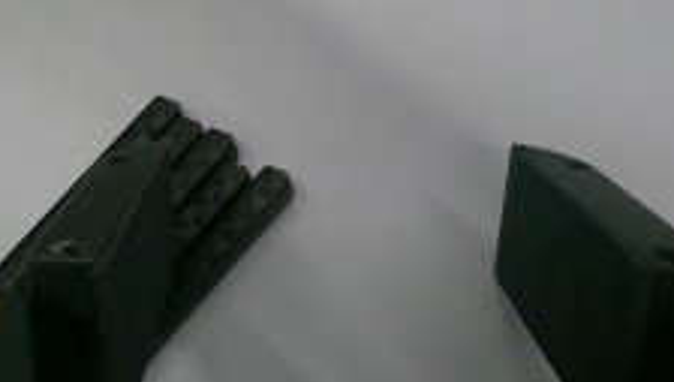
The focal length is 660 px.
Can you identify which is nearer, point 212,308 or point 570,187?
point 570,187

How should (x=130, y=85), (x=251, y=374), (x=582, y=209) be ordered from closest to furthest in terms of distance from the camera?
(x=582, y=209)
(x=251, y=374)
(x=130, y=85)

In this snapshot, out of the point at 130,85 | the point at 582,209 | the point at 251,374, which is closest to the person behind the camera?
the point at 582,209

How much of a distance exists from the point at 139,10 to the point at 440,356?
9.2 centimetres

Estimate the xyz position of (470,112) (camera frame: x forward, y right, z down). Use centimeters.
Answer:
(12.7, 2.5, -1.5)

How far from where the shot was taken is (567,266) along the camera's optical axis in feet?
0.265

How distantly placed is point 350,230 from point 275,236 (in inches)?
0.53

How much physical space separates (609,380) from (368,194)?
56 mm

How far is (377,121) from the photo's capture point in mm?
127

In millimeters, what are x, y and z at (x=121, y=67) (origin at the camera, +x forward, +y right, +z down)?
(131, -45, -26)

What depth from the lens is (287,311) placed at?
4.44 inches

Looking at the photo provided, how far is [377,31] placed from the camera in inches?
5.29

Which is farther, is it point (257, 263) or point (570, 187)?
point (257, 263)

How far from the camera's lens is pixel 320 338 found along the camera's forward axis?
4.37 inches

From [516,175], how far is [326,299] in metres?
0.039

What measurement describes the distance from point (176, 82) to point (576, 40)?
81 mm

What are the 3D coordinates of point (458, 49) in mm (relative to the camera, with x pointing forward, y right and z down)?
(133, 24, -29)

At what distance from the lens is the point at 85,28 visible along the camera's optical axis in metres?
0.135

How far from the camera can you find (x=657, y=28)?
0.443ft

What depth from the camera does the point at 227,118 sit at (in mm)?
127

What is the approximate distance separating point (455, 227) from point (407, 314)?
0.059 feet

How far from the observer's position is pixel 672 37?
0.134 m
